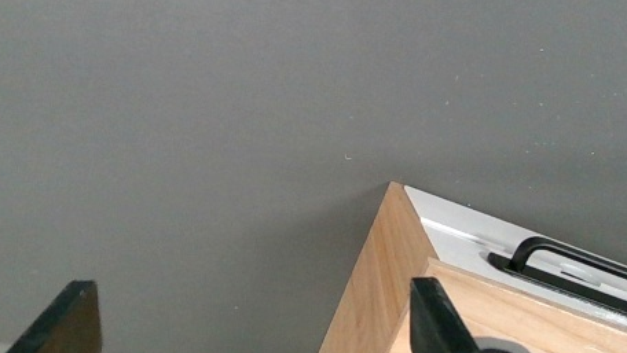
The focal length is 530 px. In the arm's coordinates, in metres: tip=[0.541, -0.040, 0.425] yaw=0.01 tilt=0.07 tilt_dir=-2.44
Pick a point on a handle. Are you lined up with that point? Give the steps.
Handle: pixel (626, 272)
Where the gripper would land: (303, 115)
Gap right in the picture ≈ 0.275 m
Gap up in the picture ≈ -0.116 m
Picture right, in the arm's axes = (cos(yaw), sin(yaw)) = (cos(0.01), sin(0.01)) = (1.000, 0.010)
Picture up, in the arm's axes = (-sin(yaw), cos(yaw)) = (-0.010, 1.000)
Move = gap right * picture right + gap up * picture up = 0.275 * (1.000, 0.010) + (-0.116) * (-0.010, 1.000) = (0.276, -0.113) m
Target = tip + move = (0.541, -0.040) + (0.276, -0.113) = (0.817, -0.153) m
Distance to move = sqrt(0.276^2 + (-0.113)^2) = 0.298 m
Lined up (within 0.02 m)? 0.298 >= 0.02, so no
